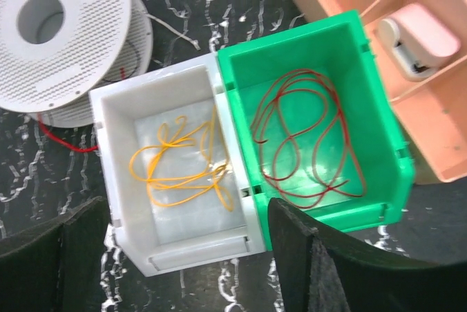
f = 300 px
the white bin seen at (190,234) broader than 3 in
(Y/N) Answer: Y
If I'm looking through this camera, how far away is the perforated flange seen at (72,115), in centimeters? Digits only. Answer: 36.0
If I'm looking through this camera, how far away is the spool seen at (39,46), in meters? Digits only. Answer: 0.301
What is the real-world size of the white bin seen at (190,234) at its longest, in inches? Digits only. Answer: 7.2
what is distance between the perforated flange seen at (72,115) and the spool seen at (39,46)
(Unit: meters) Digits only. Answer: 0.084
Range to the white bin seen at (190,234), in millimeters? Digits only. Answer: 321
